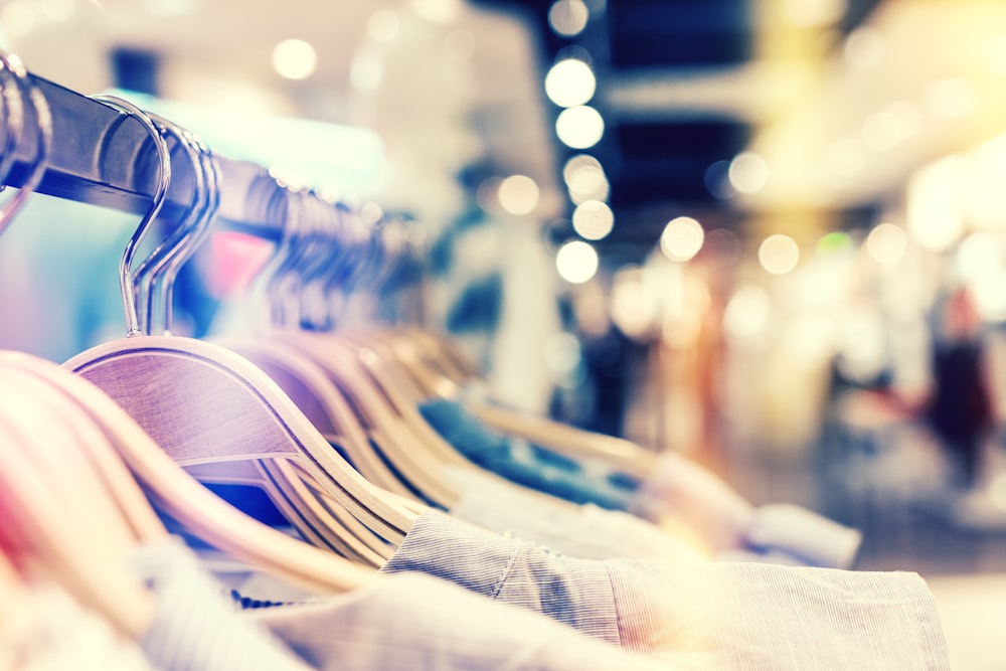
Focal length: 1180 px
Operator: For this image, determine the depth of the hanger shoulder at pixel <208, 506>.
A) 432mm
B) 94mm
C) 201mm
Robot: A)
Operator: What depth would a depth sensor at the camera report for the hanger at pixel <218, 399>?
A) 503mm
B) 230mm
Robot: A)
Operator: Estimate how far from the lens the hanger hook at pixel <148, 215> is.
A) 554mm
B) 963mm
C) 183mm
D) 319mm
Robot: A)
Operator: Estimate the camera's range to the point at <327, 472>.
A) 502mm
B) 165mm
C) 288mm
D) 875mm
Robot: A)
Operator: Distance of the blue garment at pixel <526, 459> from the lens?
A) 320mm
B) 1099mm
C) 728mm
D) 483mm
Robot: C)
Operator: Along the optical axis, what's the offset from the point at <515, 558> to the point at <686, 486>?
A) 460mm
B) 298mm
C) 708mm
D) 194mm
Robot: B)
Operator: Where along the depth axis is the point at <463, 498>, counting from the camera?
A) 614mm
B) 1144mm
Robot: A)
